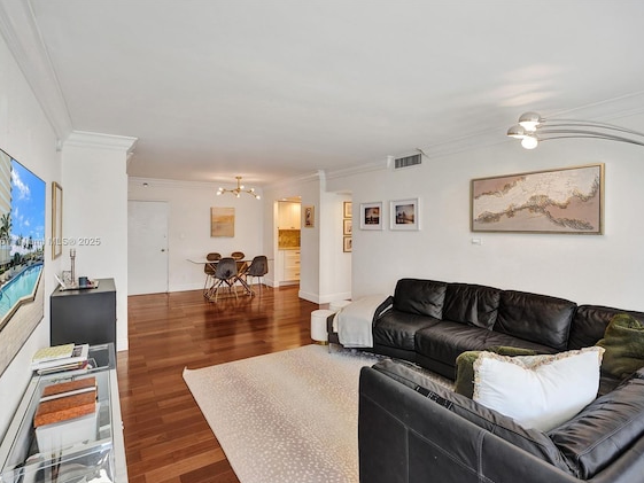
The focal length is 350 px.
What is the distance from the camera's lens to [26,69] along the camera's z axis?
1968 mm

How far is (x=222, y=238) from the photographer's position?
8184 millimetres

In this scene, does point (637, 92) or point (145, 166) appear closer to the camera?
point (637, 92)

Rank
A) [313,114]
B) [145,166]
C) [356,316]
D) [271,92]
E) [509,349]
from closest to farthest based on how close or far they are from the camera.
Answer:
[509,349]
[271,92]
[313,114]
[356,316]
[145,166]

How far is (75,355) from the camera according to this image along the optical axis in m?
2.24

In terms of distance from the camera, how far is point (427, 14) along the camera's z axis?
1.69 m

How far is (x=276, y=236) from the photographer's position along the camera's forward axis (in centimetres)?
816

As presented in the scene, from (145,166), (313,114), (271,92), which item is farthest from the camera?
(145,166)

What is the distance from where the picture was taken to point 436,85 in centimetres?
254

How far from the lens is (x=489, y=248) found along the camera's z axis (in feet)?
12.7

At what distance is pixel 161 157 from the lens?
5060mm

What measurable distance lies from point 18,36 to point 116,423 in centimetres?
190

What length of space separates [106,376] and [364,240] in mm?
4117

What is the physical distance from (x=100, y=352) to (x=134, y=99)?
1.92 metres

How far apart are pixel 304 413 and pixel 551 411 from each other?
180cm

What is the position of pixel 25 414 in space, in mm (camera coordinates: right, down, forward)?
(-1361, 796, 1620)

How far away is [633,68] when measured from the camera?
7.51 ft

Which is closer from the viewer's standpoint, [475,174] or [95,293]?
[95,293]

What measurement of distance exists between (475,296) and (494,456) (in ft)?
8.79

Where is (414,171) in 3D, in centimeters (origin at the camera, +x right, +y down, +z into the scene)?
(124, -93, 472)

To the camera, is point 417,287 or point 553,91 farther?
point 417,287

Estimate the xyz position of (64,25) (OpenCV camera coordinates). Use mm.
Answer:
(-1299, -1090, 1784)

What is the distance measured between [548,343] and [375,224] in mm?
2900
